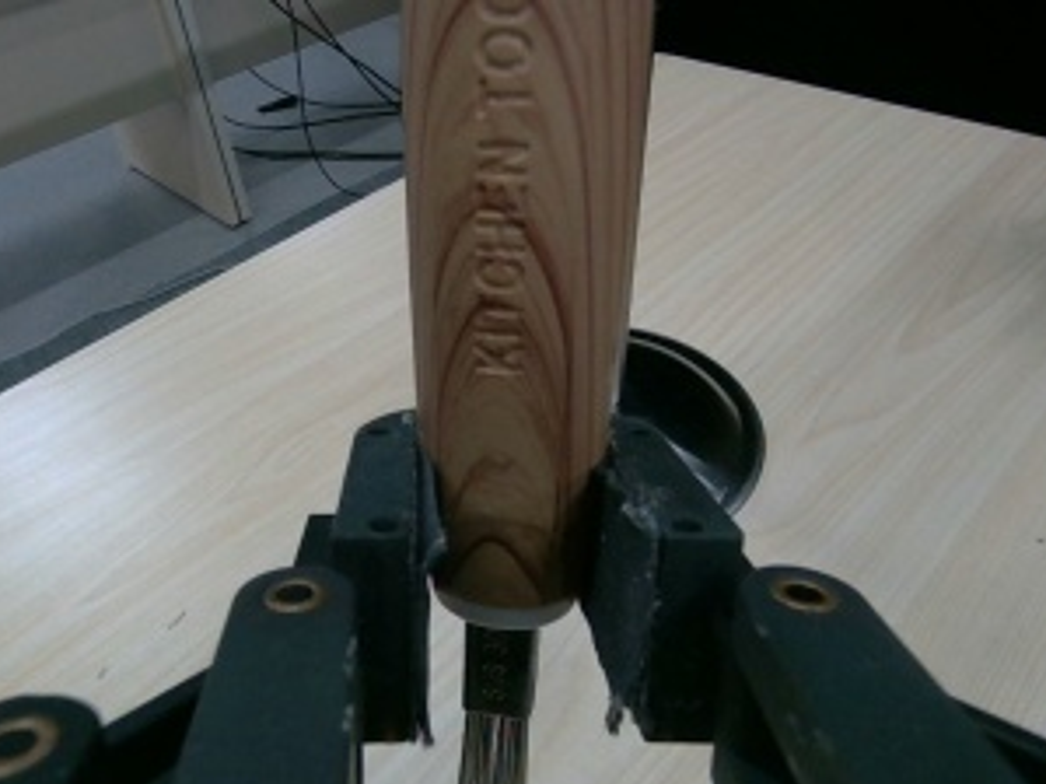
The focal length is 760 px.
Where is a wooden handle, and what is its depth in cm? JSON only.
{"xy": [529, 295], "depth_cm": 8.3}
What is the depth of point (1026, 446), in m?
0.334
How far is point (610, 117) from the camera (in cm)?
7.8
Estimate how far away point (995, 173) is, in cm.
49.2
